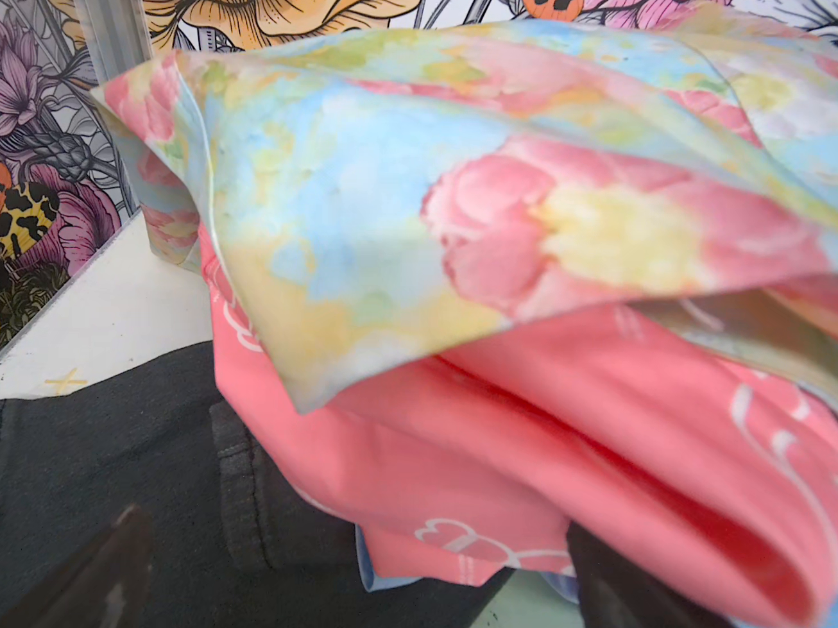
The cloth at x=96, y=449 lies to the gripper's left.
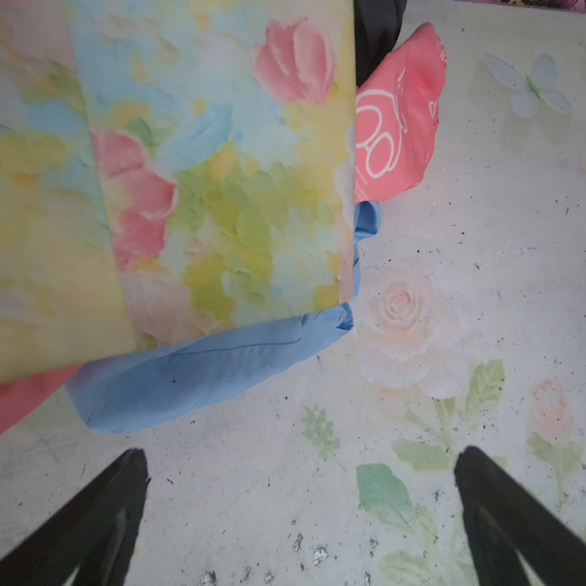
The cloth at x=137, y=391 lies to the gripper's left.
